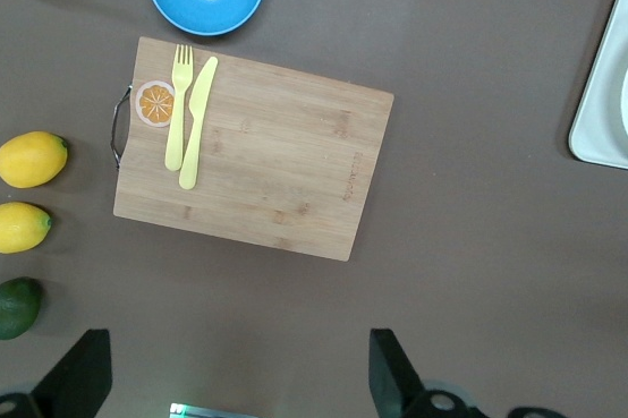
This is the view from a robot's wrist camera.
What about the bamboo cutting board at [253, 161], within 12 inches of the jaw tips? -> Nope.
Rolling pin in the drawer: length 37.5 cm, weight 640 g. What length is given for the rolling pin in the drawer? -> 37.5 cm
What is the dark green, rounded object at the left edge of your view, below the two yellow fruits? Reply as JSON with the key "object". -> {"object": "lime"}
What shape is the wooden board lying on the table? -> Rectangular with rounded corners
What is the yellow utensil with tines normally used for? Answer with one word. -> Eating
